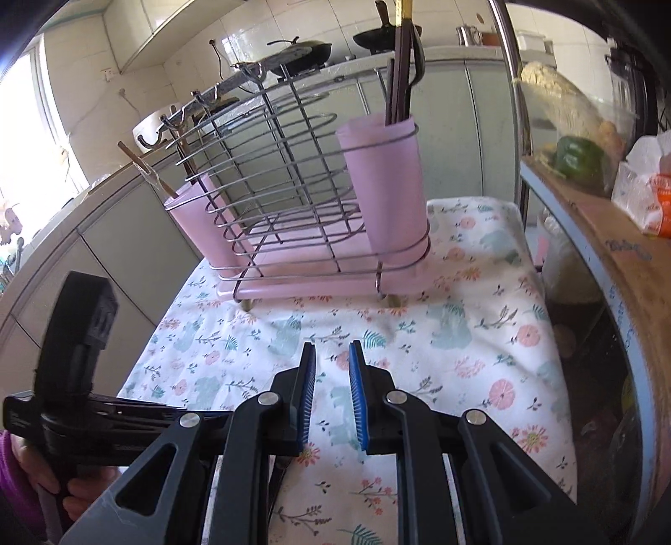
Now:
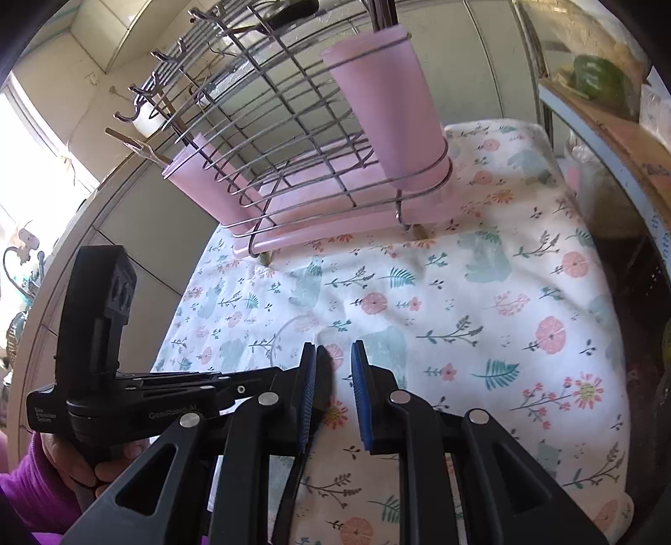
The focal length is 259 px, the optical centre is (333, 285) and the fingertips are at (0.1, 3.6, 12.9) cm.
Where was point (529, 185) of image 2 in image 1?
[496, 264]
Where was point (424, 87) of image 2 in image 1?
[419, 175]
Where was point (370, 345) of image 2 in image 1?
[342, 396]
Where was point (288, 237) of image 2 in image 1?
[272, 289]
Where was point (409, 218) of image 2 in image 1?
[386, 288]
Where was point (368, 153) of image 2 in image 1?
[359, 226]
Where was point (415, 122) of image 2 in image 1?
[405, 208]
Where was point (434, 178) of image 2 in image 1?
[413, 256]
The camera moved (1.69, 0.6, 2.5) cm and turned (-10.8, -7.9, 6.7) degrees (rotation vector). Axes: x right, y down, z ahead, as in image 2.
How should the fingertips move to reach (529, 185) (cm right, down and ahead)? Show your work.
In image 1: (496, 264)
Lens distortion: too large to triangulate
Depth by eye ~ 16.6 cm
Right of the camera ~ 17.1 cm
Down from the camera ~ -8.8 cm
From the fingertips = (right, down, depth) - fingertips = (17.1, -8.8, 16.6) - (0.1, 3.6, 12.9) = (17.0, -12.4, 3.7) cm
Would the fingertips close on that exact spot? no
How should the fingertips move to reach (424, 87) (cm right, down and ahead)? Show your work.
In image 1: (419, 175)
Lens distortion: too large to triangulate
Depth by eye ~ 12.3 cm
Right of the camera ~ 5.9 cm
Down from the camera ~ -12.8 cm
From the fingertips = (right, down, depth) - fingertips = (5.9, -12.8, 12.3) - (0.1, 3.6, 12.9) = (5.8, -16.4, -0.6) cm
Would the fingertips close on that exact spot? no
